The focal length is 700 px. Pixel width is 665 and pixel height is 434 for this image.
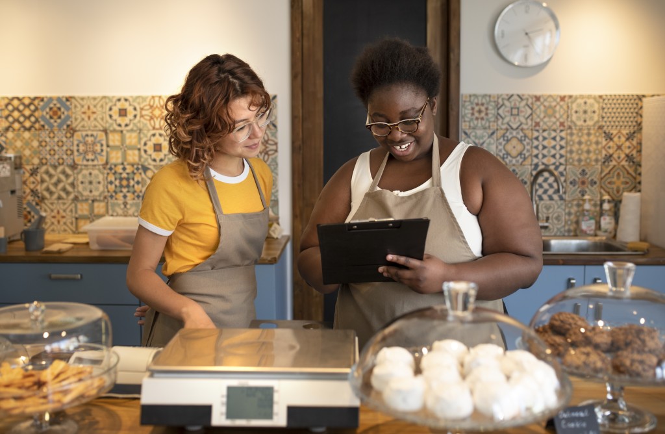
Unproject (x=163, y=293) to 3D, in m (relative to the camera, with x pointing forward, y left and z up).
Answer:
(1.88, 0.45, -0.20)

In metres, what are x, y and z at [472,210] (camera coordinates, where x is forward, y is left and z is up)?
(1.93, -0.39, 0.02)

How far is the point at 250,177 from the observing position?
2225 mm

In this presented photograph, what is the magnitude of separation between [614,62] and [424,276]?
2715 millimetres

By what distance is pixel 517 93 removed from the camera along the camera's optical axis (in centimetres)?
392

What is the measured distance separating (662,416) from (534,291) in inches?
82.1

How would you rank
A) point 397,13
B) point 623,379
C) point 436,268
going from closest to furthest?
point 623,379 → point 436,268 → point 397,13

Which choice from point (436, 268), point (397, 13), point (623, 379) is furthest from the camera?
point (397, 13)

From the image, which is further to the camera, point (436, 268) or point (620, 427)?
point (436, 268)

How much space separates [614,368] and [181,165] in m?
1.29

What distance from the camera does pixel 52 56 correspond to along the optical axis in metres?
3.97

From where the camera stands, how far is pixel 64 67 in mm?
3982

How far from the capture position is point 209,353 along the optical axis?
52.5 inches

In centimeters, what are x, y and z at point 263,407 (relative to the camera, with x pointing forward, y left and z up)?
(123, 12, -34)

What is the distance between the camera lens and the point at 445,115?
156 inches

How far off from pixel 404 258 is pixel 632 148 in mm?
2692

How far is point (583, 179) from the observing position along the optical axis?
3.95 meters

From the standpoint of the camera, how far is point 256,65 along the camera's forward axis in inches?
156

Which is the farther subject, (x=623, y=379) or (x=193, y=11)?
(x=193, y=11)

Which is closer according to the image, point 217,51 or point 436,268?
point 436,268

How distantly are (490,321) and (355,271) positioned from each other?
585 mm

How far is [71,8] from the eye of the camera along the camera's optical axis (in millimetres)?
3947

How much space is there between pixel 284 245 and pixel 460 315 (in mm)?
2504
